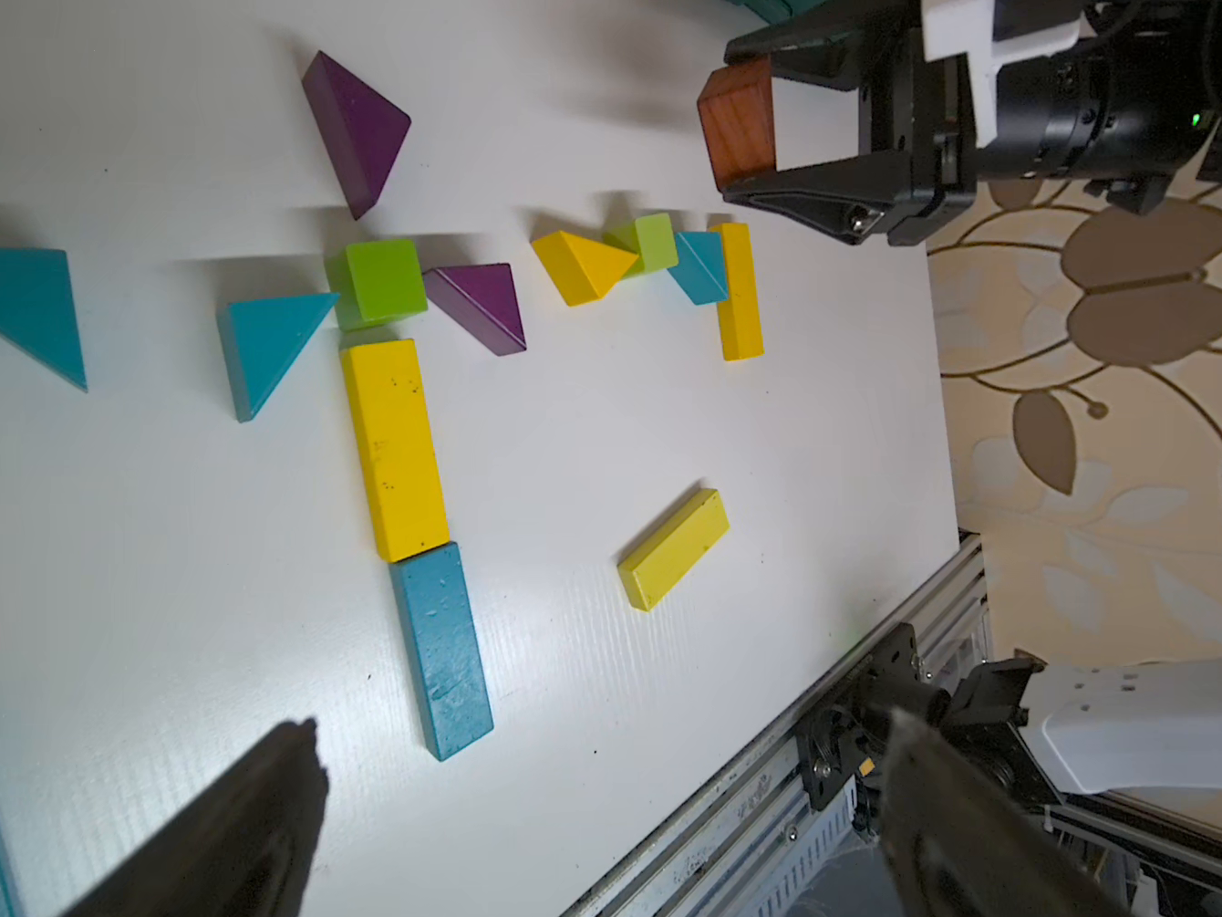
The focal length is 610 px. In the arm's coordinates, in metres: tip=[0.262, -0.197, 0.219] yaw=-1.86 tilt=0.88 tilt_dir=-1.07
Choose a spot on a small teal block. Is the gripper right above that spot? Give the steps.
Small teal block: pixel (431, 576)
Where the gripper would land: (276, 585)
Gap right in the image: about 0.061 m
Gap up in the image: about -0.001 m
Image right, in the arm's axes = (cos(yaw), sin(yaw)) = (cos(-1.86), sin(-1.86)) = (-0.285, -0.958)
Image up, in the arm's axes = (-sin(yaw), cos(yaw)) = (0.958, -0.285)
Move = gap right * image right + gap up * image up = 0.061 * (-0.285, -0.958) + (-0.001) * (0.958, -0.285) = (-0.018, -0.058) m
Goal = tip + move = (0.262, -0.197) + (-0.018, -0.058) = (0.244, -0.255) m
Distance to move = sqrt((-0.018)^2 + (-0.058)^2) = 0.061 m
Lined up (within 0.02 m)? 0.061 >= 0.02, so no
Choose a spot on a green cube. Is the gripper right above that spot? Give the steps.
Green cube: pixel (377, 271)
Where the gripper would land: (276, 585)
Gap right in the image: about 0.024 m
Gap up in the image: about 0.121 m
Image right, in the arm's axes = (cos(yaw), sin(yaw)) = (cos(-1.86), sin(-1.86)) = (-0.285, -0.958)
Image up, in the arm's axes = (-sin(yaw), cos(yaw)) = (0.958, -0.285)
Move = gap right * image right + gap up * image up = 0.024 * (-0.285, -0.958) + 0.121 * (0.958, -0.285) = (0.109, -0.057) m
Goal = tip + move = (0.262, -0.197) + (0.109, -0.057) = (0.371, -0.254) m
Distance to move = sqrt(0.109^2 + (-0.057)^2) = 0.123 m
Lined up (within 0.02 m)? 0.123 >= 0.02, so no
